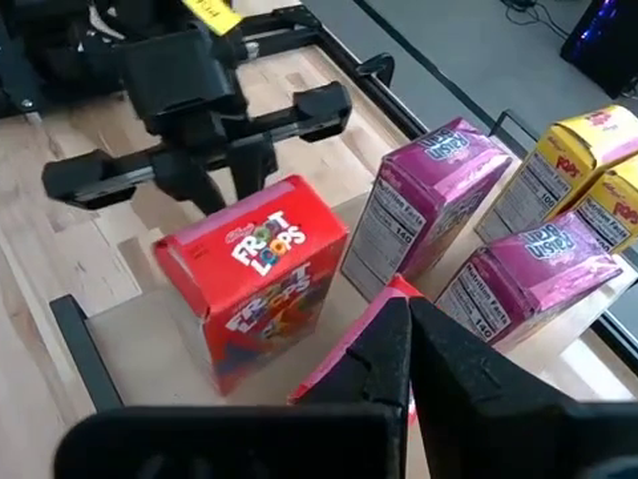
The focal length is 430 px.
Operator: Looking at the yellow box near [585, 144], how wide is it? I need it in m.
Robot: 0.043 m
